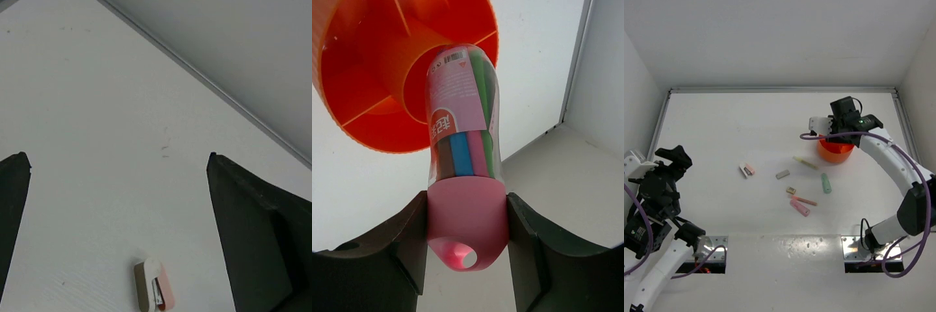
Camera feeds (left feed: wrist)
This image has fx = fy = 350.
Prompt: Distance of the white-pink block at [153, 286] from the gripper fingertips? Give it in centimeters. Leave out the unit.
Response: 34.8

